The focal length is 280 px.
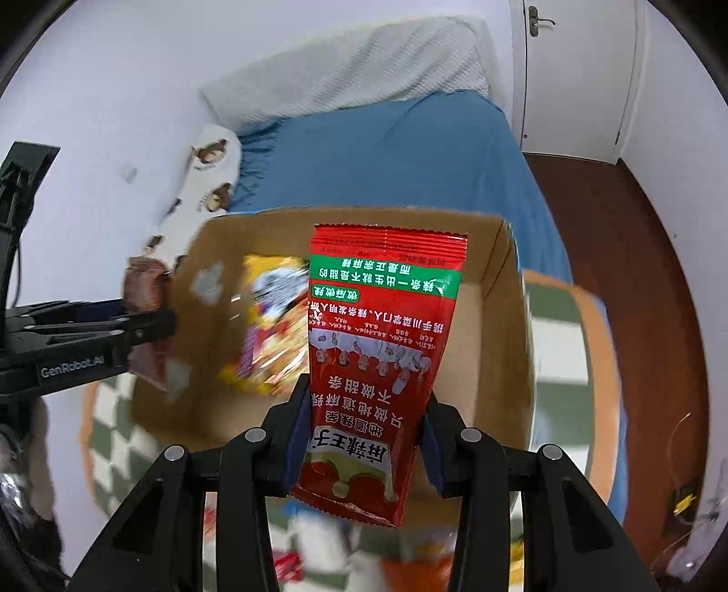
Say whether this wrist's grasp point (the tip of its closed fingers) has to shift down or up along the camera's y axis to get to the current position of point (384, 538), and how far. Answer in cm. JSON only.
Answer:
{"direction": "down", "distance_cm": 20.1}

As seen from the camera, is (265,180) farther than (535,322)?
Yes

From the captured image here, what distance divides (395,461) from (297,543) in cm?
26.5

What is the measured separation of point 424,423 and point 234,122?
1.807 m

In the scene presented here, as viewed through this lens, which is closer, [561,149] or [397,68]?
[397,68]

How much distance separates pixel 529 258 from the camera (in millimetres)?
606

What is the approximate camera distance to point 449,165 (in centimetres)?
81.7

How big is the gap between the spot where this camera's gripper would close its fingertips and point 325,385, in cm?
3.7

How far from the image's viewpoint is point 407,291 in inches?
3.24

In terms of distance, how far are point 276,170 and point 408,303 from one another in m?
1.212

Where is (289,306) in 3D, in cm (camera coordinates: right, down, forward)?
(-7.8, -0.3, 29.7)

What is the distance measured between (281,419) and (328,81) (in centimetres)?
153.7

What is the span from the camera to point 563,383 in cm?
24.2

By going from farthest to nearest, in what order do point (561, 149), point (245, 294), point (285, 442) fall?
point (561, 149) > point (245, 294) > point (285, 442)

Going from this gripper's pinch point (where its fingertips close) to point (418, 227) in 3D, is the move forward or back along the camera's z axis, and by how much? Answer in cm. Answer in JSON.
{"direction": "forward", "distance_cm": 12.2}

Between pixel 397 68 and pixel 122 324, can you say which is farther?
pixel 397 68

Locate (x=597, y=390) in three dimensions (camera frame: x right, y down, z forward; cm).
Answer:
(26.8, 9.3, 22.5)

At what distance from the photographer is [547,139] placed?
124.3 cm

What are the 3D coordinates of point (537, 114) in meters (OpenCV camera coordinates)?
(1.027, -1.137, 1.104)

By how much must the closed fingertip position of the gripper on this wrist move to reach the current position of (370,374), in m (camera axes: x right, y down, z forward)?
(0.002, -0.015, -0.039)

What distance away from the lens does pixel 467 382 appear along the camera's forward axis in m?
0.255

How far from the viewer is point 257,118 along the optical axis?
1.250 meters

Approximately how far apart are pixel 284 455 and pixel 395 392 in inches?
1.60

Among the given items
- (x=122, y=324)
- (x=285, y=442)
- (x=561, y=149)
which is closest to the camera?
(x=285, y=442)

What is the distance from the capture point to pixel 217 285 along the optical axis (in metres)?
0.327

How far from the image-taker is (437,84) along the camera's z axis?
39.91 inches

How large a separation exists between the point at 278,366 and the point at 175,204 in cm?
121.9
